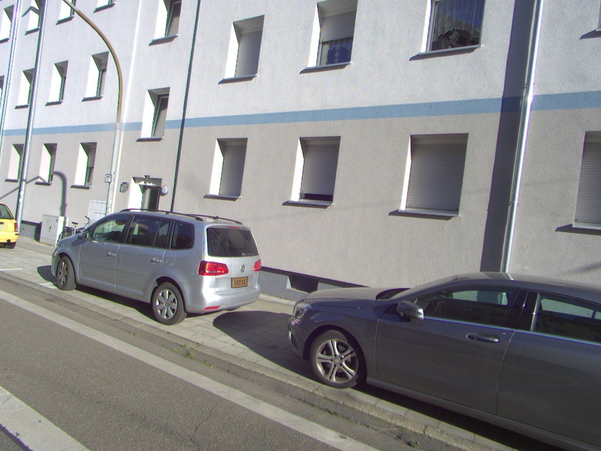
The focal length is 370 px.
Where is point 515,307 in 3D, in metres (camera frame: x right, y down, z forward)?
(1.93, 0.72, 3.43)

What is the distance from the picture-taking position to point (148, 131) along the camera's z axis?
1169cm

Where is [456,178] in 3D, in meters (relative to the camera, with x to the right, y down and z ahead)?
(3.01, -0.87, 7.38)

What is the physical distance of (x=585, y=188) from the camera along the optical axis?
6.48 m

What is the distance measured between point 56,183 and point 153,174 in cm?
530

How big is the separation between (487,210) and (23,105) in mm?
18251

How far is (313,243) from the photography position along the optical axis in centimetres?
826

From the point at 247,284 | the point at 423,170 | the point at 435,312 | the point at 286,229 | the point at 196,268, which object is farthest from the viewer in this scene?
the point at 286,229

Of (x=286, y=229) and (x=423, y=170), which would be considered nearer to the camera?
(x=423, y=170)

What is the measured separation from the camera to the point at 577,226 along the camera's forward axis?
6.50m

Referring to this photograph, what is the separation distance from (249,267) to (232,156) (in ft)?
16.0

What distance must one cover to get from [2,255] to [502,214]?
471 inches

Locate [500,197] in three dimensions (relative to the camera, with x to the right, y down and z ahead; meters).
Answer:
(3.48, -0.47, 6.69)

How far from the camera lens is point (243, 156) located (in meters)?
9.88

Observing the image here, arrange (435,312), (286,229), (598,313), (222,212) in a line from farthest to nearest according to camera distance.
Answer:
1. (222,212)
2. (286,229)
3. (435,312)
4. (598,313)

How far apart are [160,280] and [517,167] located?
20.5 ft

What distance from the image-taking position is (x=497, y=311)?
13.9 feet

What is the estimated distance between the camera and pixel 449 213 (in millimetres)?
7433

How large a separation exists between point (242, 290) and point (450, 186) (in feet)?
14.8

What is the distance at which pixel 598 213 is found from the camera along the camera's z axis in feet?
20.9

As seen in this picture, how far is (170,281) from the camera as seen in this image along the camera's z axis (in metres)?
5.79

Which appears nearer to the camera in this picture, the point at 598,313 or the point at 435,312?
the point at 598,313
